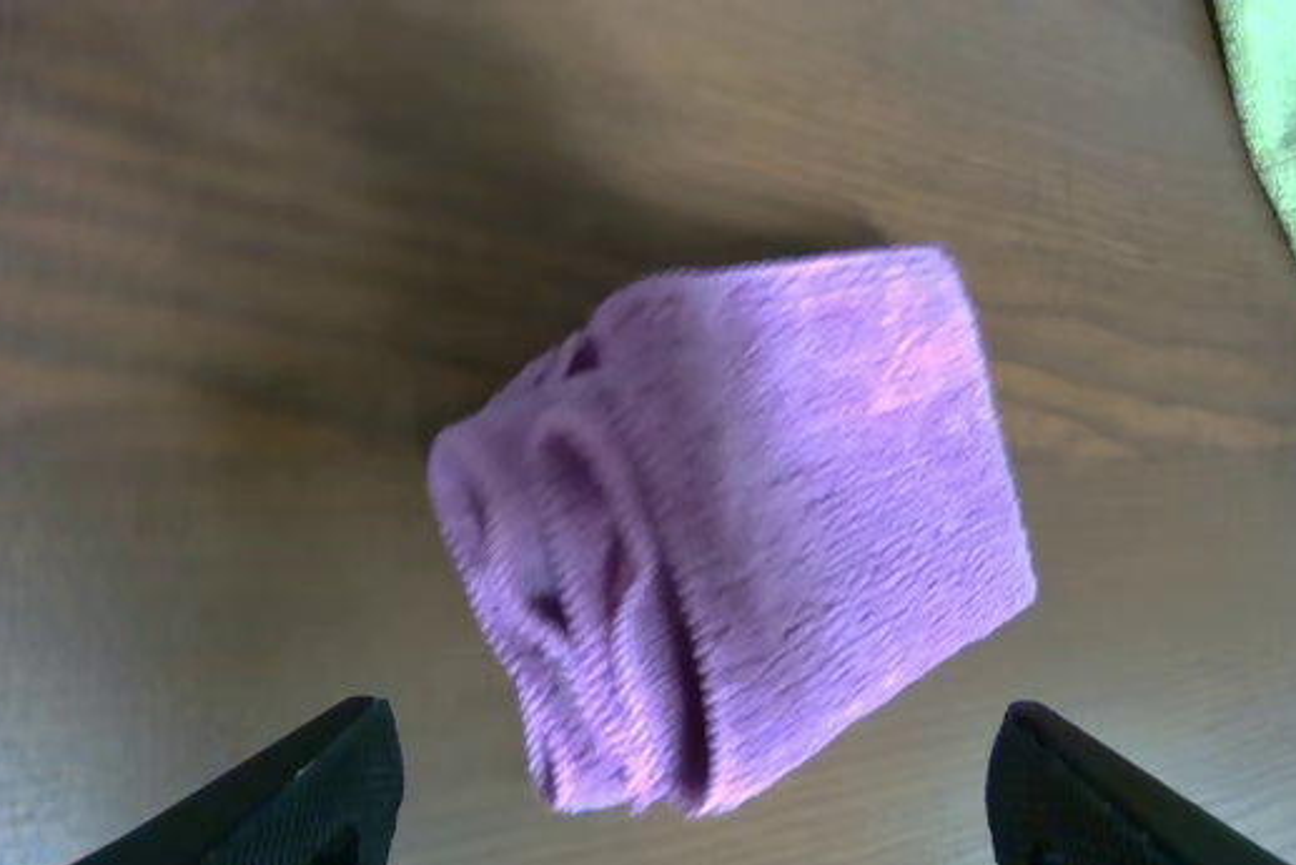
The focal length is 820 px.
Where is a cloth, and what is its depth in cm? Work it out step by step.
Position in the image: (723, 492)
Endpoints: (654, 279), (826, 742)
Apparent size = √((826 - 654)² + (742 - 279)²) = 494 px
Real size ≈ 9.7 cm
Distance from the camera = focal length · real size / apparent size = 820 · 9.7 / 494 = 16.1 cm
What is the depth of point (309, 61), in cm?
18.1
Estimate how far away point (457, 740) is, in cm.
17.9
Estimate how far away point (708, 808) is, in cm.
15.3
